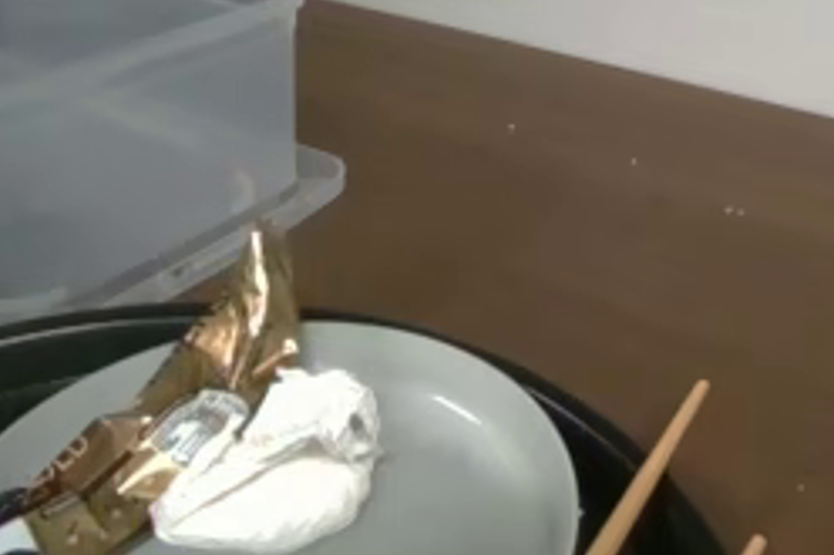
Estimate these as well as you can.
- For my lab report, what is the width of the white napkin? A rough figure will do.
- Around 0.04 metres
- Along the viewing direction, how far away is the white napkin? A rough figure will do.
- Around 0.31 metres
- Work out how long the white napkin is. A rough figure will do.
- Around 0.06 metres
